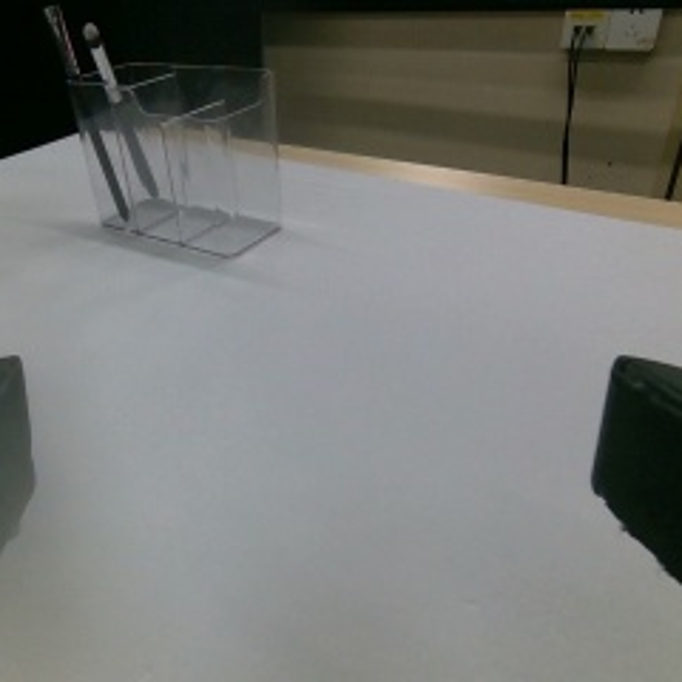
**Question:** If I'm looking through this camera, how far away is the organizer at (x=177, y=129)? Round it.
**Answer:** The camera is separated from the organizer at (x=177, y=129) by 35 centimetres.

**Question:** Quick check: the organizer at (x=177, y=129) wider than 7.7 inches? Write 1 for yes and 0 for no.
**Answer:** 0

